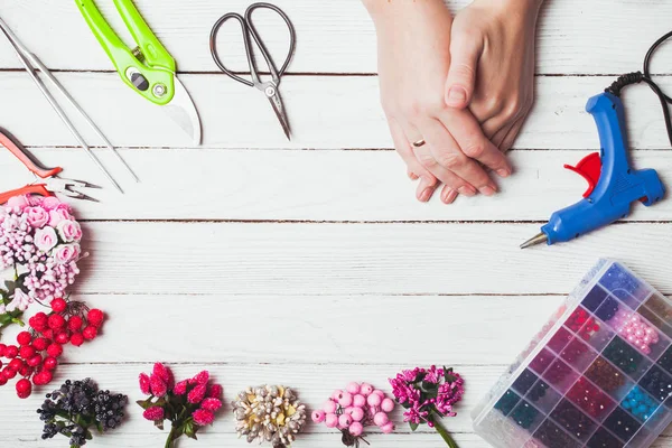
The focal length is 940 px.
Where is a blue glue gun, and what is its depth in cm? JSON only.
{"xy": [603, 180], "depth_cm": 90.9}
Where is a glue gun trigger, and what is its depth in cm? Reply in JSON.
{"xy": [588, 170], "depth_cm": 91.7}
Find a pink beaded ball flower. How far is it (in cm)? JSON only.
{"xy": [356, 411], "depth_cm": 90.6}
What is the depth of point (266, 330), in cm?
93.2
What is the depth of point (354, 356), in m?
0.934
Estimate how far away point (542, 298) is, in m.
0.936
